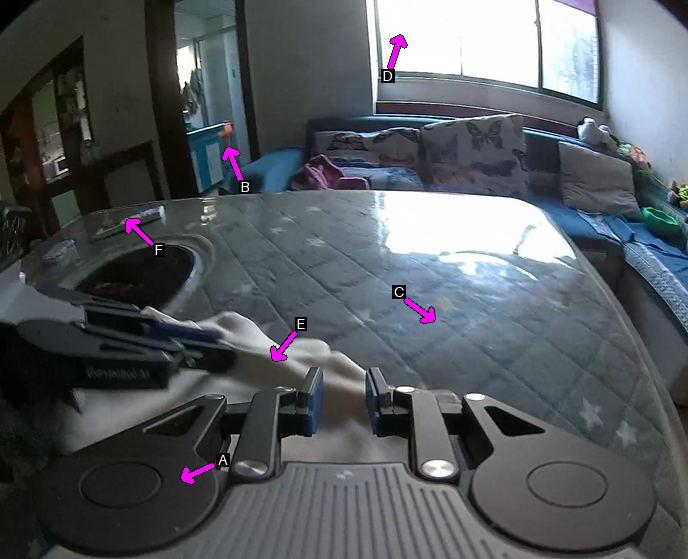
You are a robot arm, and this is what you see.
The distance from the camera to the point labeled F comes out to 54 cm.
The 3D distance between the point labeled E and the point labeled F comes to 55 cm.
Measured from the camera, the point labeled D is 192 cm away.
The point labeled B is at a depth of 330 cm.
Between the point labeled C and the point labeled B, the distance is 380 cm.
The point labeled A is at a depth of 5 cm.
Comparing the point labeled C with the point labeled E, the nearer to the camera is the point labeled E.
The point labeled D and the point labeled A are 291 cm apart.
